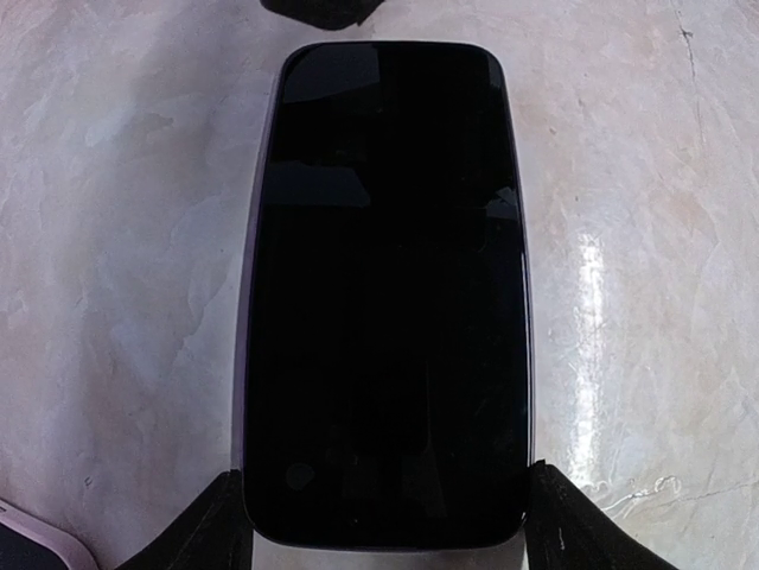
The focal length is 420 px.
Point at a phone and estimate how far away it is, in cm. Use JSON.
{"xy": [388, 436], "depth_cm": 9.7}
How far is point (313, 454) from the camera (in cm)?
9.6
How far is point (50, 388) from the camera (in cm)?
10.8
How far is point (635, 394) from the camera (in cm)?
10.1
